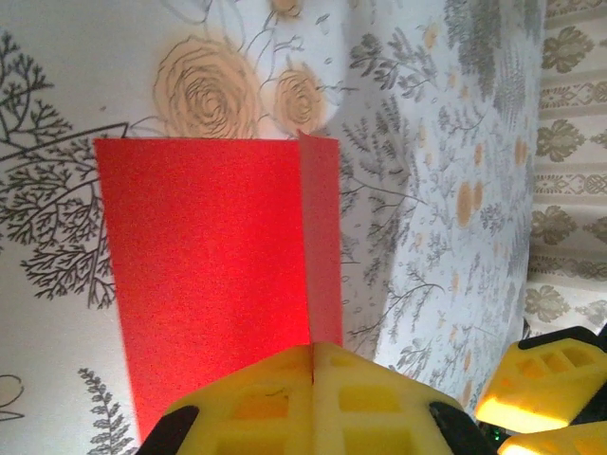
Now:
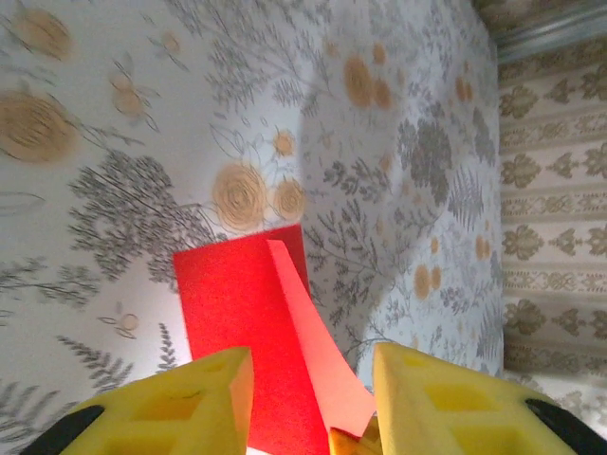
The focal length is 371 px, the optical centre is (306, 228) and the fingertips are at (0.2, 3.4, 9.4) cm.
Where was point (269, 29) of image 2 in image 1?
out of view
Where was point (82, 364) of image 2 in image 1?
out of view
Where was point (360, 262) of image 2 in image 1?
[400, 190]
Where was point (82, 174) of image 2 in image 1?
out of view
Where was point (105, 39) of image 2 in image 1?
out of view
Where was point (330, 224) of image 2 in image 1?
[361, 138]
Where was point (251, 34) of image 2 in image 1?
out of view
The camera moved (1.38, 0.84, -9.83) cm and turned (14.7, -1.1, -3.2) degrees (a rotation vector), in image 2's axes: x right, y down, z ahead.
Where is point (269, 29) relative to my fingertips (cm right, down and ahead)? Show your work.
In image 1: out of view, so can't triangulate
Depth ≈ 24.5 cm
Right of the camera = (x − centre x) × depth / focal length = (269 − 306) × 24.5 / 371 = -2.4 cm
Down from the camera = (y − centre y) × depth / focal length = (29 − 228) × 24.5 / 371 = -13.1 cm
Offset = (right, down, depth) − fingertips = (-2.4, -13.1, 24.5) − (0.2, 3.4, 9.4) = (-2.6, -16.5, 15.1) cm
Between the fingers? no
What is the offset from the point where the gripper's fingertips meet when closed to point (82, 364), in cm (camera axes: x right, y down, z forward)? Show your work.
In image 1: out of view, so can't triangulate
Depth ≈ 15.4 cm
Right of the camera ≈ -9.5 cm
Down from the camera ≈ 5.7 cm
Offset = (right, down, depth) − fingertips = (-9.5, 5.7, 15.4) − (0.2, 3.4, 9.4) = (-9.7, 2.3, 6.0) cm
Between the fingers? no
